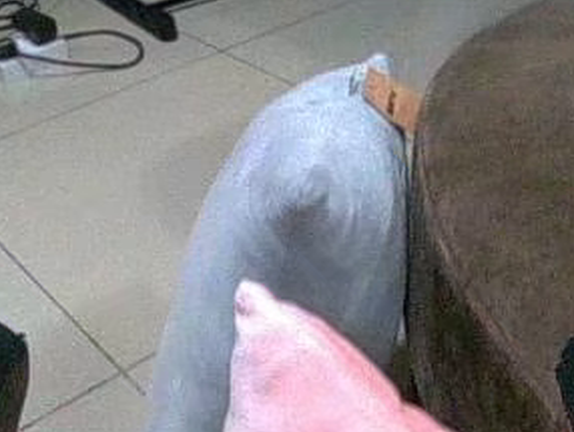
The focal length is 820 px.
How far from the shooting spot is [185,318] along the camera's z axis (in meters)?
0.517

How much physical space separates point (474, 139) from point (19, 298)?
64.7 cm

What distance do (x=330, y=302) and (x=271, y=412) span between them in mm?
95

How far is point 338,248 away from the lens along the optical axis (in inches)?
16.75

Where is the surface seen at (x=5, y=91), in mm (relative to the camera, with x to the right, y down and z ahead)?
(-472, -208, 1358)

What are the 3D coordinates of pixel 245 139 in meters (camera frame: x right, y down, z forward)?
(-0.027, -0.049, 0.539)

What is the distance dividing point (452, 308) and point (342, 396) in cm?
8.8

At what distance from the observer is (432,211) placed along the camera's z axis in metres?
0.431

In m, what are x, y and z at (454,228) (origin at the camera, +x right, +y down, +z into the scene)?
(0.083, 0.007, 0.412)

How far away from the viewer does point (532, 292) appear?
0.356 metres

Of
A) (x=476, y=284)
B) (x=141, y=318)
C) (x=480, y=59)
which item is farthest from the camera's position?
(x=141, y=318)

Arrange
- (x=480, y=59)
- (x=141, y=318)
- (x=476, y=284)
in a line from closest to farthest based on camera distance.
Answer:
(x=476, y=284)
(x=480, y=59)
(x=141, y=318)

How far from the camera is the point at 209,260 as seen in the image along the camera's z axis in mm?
492

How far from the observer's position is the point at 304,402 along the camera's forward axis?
0.343 metres

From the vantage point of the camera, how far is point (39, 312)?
2.985 ft

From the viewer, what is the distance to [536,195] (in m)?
0.393

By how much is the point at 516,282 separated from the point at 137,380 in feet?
1.790

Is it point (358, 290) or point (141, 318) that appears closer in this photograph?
point (358, 290)

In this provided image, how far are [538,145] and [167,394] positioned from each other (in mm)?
280

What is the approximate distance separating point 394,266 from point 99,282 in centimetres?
57.2

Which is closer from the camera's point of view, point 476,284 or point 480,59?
point 476,284

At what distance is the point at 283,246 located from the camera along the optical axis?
0.424m

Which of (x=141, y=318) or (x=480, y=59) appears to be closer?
(x=480, y=59)
